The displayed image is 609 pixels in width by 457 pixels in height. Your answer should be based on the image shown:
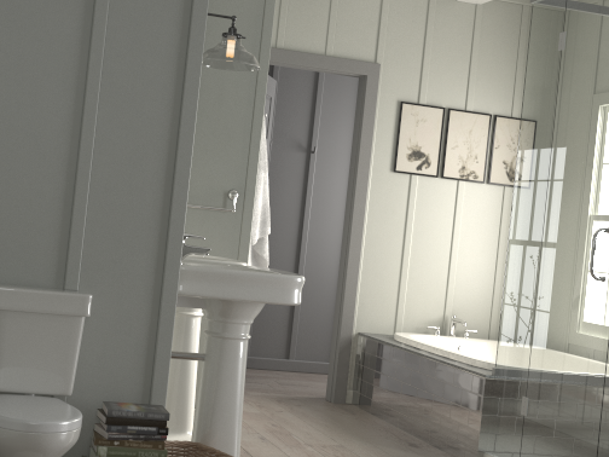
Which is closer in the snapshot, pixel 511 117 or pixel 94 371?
pixel 94 371

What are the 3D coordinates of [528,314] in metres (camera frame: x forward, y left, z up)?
(5.12, -1.05, -0.41)

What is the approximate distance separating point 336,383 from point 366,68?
6.65 ft

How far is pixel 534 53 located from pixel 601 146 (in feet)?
2.62

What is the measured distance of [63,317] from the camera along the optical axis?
3470mm

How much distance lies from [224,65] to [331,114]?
430 cm

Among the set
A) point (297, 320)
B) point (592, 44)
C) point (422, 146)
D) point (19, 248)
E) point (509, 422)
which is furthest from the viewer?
point (297, 320)

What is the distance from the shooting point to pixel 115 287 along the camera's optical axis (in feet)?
11.9

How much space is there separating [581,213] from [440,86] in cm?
245

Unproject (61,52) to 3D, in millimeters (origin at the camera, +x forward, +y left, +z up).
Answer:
(3555, 823, 595)

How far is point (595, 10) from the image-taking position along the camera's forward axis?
486 centimetres

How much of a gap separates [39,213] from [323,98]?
4.85 m

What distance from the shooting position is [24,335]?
3.44 m

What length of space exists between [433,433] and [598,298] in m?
1.54

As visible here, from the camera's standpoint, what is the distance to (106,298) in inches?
143

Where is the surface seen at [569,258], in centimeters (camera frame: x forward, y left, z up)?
(485, -117, -13)

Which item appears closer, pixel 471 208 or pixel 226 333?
pixel 226 333

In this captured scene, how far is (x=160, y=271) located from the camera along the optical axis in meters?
3.69

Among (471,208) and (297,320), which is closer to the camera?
(471,208)

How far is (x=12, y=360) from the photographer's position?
3428 millimetres

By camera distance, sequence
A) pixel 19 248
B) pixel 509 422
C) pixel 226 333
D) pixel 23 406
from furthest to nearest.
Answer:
pixel 509 422 > pixel 226 333 > pixel 19 248 > pixel 23 406

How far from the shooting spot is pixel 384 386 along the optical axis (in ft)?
21.2

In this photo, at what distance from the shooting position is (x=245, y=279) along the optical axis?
394 centimetres
